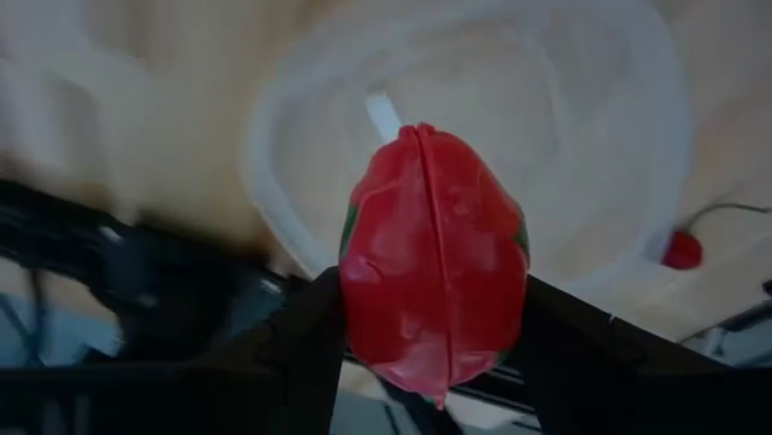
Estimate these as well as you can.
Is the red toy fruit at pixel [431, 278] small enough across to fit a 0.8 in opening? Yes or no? no
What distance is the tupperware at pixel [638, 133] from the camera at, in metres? 0.184
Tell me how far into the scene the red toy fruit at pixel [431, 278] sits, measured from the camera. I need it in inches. 3.0
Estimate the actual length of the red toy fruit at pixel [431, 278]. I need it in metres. 0.058
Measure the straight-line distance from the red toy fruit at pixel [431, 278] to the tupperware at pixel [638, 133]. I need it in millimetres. 164
